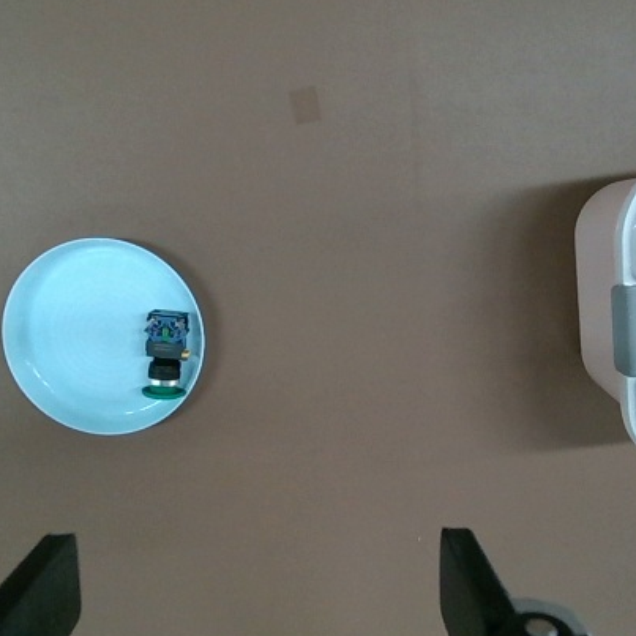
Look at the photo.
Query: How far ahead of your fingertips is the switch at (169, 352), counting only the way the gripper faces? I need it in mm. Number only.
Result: 381
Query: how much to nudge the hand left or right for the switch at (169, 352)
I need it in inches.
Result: 4.3 left
